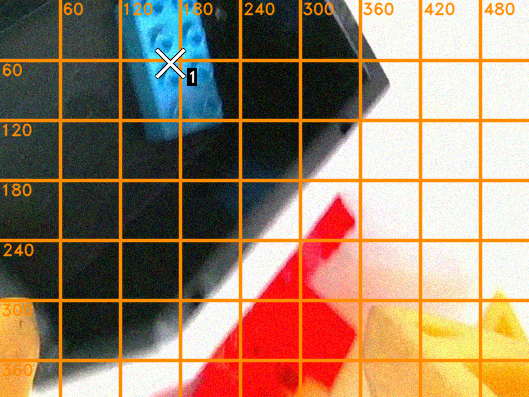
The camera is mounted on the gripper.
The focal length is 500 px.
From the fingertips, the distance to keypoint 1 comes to 146 millimetres.
